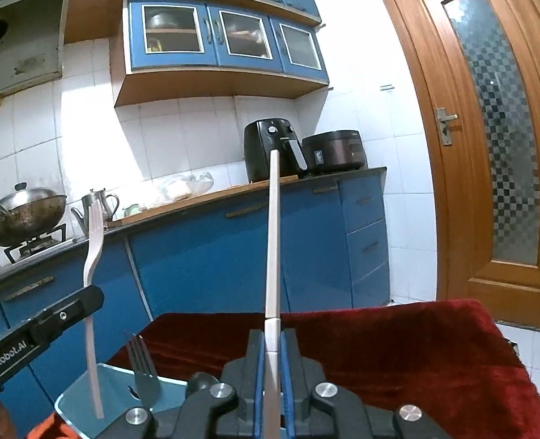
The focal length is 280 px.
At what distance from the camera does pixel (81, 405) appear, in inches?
5.4 in
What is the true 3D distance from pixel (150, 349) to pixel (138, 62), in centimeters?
93.4 cm
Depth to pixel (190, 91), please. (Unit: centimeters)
116.1 cm
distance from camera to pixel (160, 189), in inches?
35.2 in
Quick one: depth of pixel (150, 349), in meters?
0.372 m
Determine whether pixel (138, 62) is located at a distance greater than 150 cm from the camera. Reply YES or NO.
NO
